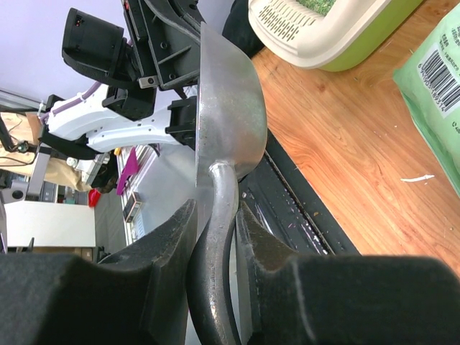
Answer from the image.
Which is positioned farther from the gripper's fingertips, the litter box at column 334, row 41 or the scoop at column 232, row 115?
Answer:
the litter box
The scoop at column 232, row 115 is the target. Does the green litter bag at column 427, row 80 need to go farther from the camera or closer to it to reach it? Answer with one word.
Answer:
closer
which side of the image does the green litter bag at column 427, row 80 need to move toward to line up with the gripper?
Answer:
left
